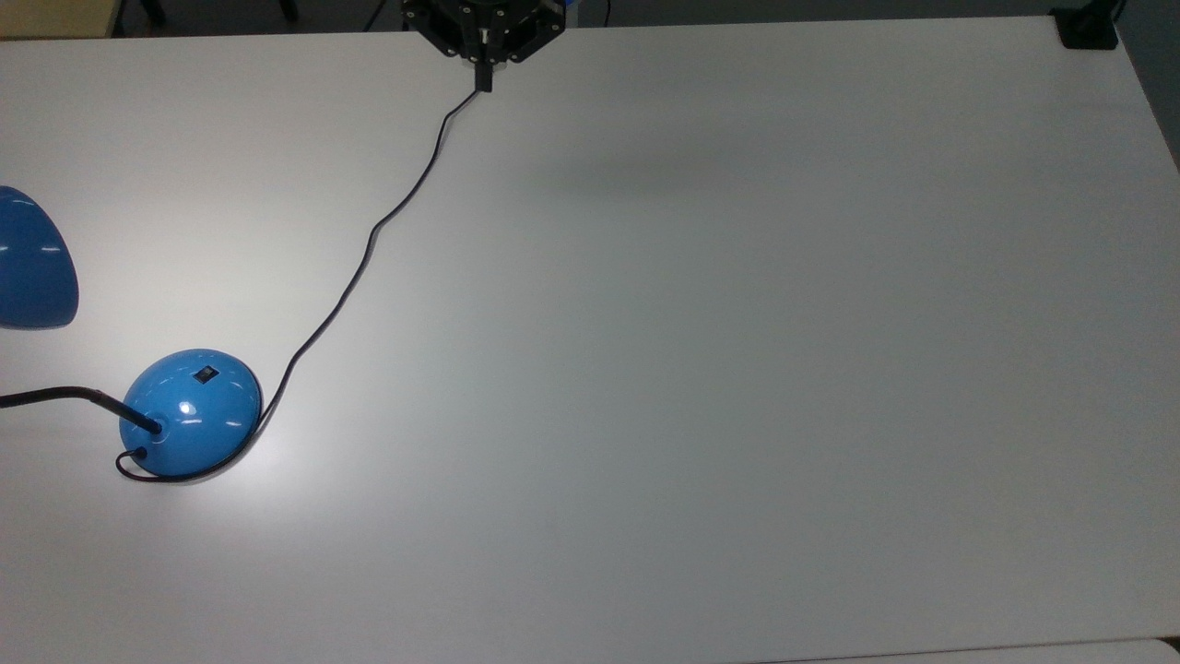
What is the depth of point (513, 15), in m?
0.621
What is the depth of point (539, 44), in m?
0.649
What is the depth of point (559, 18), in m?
0.631
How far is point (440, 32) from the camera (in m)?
0.638
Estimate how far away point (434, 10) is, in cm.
62.6
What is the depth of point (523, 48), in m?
0.653
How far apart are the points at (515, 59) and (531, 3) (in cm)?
6.1
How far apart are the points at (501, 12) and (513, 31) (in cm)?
5.8
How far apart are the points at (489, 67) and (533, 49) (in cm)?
4.5
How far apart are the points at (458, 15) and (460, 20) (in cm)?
0.6
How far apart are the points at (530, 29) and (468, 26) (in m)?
0.051
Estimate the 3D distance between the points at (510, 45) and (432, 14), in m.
0.066
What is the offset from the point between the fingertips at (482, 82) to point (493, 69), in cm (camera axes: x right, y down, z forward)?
1.3, -0.3, -2.6
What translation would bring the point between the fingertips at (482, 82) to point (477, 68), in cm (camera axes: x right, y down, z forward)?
0.1, -0.1, -3.3
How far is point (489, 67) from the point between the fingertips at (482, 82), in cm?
3.5
